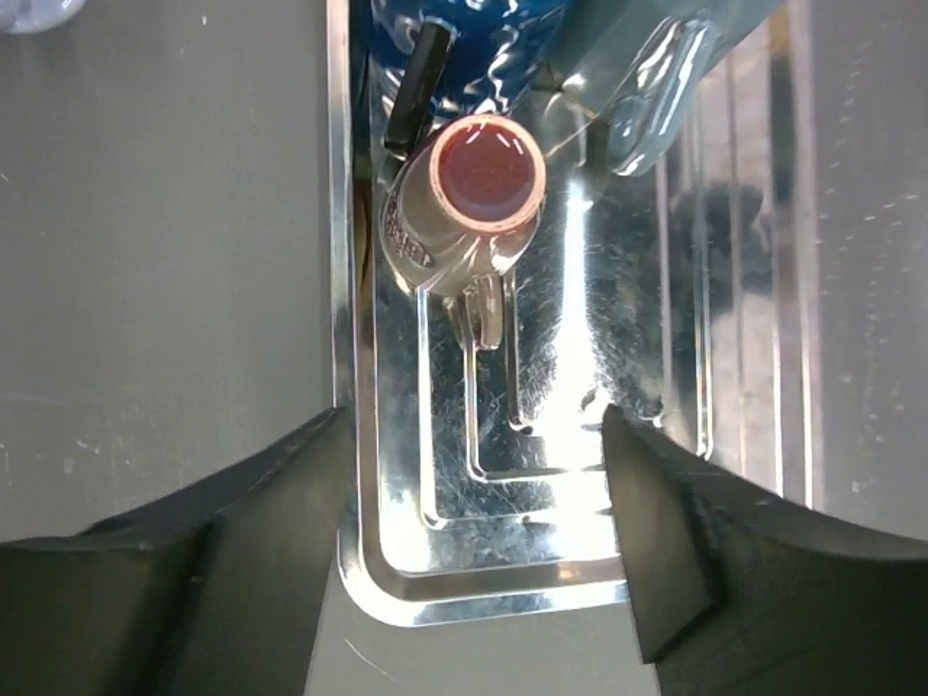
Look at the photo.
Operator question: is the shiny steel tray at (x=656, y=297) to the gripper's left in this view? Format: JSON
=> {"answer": false}
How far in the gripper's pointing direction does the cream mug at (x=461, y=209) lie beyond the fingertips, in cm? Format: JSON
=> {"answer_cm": 7.9}
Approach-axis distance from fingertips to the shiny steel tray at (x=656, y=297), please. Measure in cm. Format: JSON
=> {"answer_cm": 13.3}
